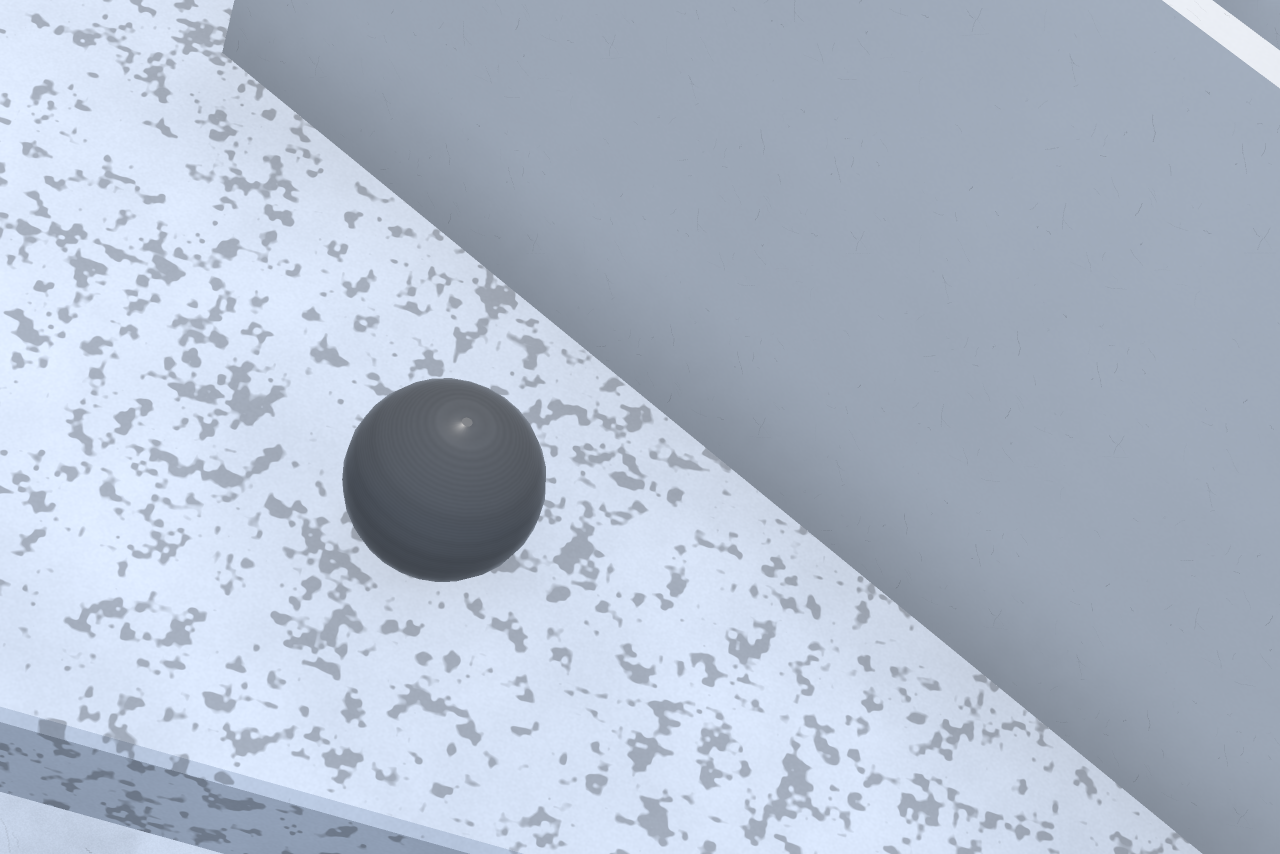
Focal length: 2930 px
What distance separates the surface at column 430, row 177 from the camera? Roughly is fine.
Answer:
~63 centimetres
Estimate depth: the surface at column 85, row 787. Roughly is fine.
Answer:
~56 centimetres
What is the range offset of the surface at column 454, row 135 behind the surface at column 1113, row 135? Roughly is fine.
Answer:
~11 centimetres
